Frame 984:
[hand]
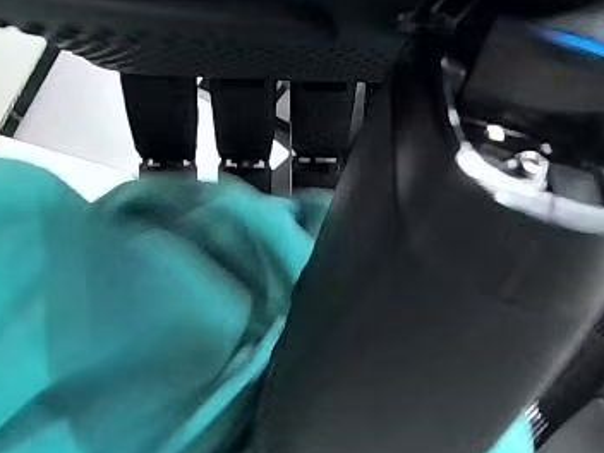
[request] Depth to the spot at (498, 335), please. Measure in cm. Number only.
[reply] 7
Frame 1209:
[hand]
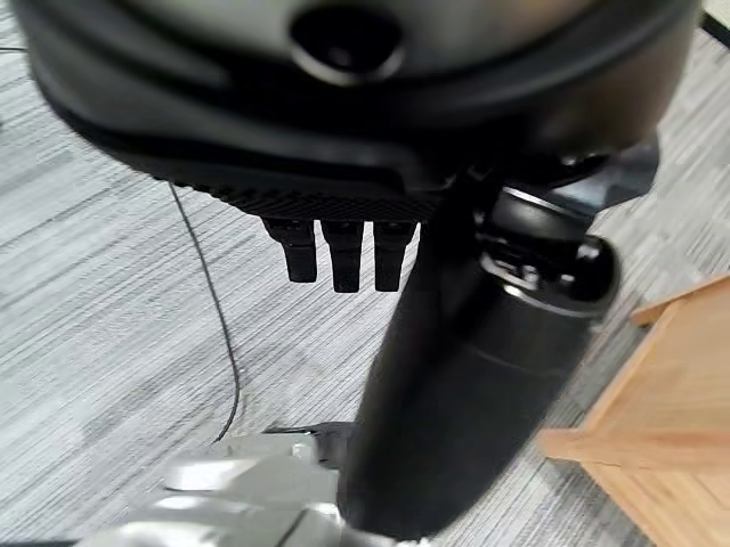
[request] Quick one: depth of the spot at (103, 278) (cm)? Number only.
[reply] 59
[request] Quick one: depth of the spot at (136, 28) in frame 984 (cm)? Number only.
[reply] 7
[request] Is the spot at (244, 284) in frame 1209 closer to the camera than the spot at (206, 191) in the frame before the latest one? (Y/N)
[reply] N
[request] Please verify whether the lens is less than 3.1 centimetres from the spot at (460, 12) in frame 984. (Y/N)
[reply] N
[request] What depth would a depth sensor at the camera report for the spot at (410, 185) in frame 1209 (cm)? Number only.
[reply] 7
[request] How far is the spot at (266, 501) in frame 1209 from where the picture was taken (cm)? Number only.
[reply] 20
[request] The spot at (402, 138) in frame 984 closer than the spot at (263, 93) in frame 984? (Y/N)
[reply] Y
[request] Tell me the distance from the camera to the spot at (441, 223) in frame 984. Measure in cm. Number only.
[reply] 6
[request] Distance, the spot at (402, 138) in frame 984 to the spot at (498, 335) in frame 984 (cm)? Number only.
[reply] 3
